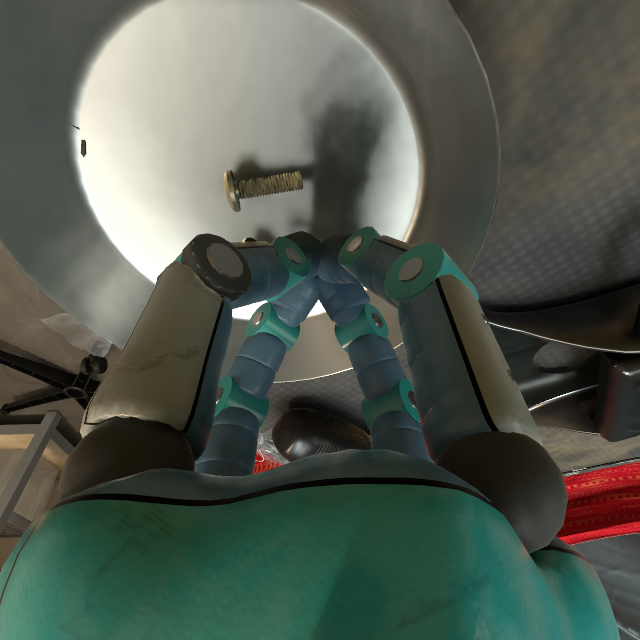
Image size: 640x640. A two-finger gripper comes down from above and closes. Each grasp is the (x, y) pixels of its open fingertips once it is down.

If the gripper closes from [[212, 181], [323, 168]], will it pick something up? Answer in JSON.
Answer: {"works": true}

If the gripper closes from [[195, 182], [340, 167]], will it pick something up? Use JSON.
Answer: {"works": true}

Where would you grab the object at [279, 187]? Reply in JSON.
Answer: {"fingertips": [[193, 179], [339, 181]]}

